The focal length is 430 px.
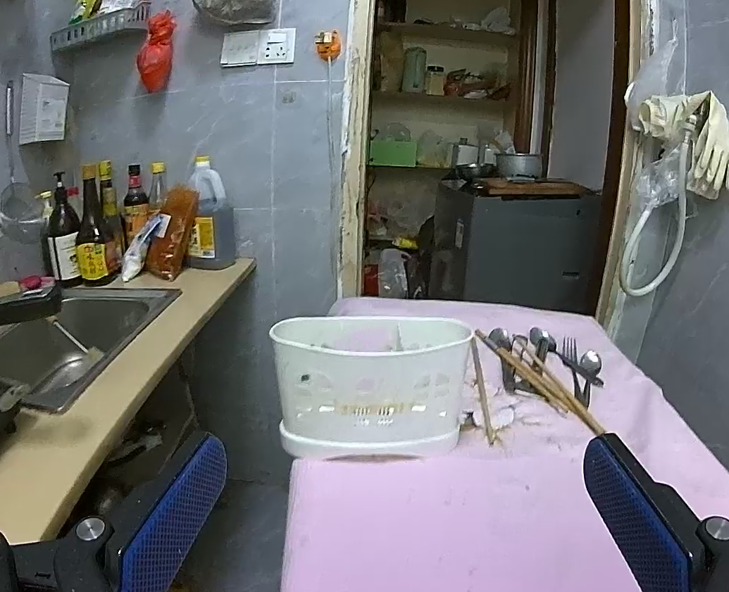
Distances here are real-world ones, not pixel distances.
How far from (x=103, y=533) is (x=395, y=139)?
7.253ft

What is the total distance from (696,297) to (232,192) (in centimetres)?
115.1

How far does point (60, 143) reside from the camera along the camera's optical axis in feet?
2.806

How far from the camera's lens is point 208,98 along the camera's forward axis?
901 millimetres

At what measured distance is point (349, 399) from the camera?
38.7 cm

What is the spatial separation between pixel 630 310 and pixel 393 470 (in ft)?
3.149

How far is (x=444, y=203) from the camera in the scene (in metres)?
1.690

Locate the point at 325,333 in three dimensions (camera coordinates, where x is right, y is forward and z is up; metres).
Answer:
(-0.039, 0.434, -0.037)

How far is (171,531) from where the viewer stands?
7.7 centimetres

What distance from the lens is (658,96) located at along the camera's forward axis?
2.512 ft

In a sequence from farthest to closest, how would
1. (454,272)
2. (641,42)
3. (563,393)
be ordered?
1. (454,272)
2. (641,42)
3. (563,393)

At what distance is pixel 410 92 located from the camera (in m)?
2.057

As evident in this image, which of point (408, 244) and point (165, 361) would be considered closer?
point (165, 361)

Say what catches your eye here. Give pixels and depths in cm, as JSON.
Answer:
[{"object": "counter", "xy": [60, 457], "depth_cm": 36.1}]

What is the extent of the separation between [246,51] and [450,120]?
5.098 feet

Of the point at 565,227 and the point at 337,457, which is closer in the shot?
the point at 337,457

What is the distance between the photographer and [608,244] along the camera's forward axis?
105.3 centimetres

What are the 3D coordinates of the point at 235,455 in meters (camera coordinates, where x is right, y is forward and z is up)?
(-0.410, 1.249, -0.491)
